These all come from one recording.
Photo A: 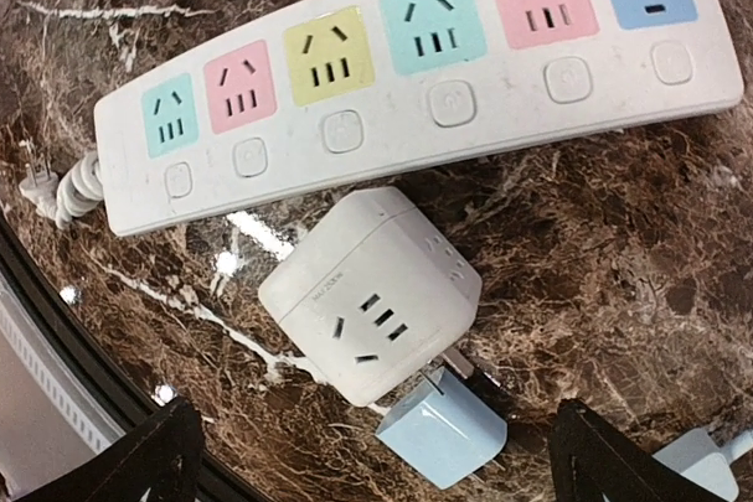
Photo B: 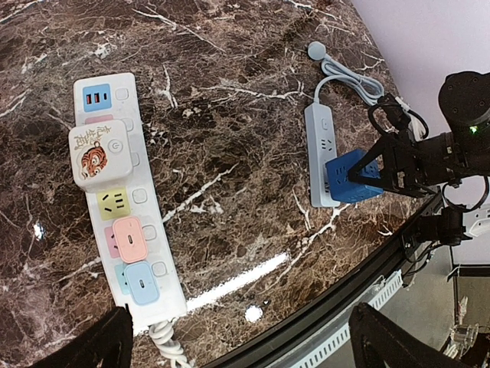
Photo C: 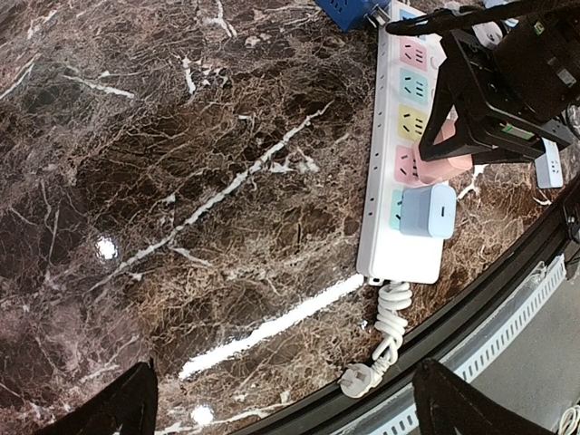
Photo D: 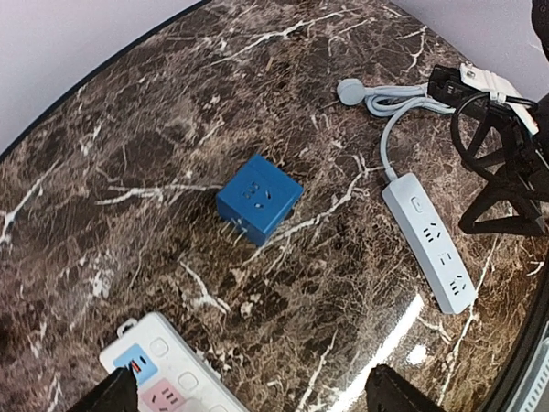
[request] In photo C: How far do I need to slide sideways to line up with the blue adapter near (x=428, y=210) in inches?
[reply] 4.3 in right
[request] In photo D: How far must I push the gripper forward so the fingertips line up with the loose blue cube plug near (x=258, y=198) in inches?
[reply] 8.0 in
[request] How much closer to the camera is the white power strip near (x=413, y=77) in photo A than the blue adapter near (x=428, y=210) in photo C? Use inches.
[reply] 2.9 in
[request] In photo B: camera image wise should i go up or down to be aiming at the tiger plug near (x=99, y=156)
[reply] up
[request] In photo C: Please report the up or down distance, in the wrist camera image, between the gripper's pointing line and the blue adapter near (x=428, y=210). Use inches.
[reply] 0.1 in up
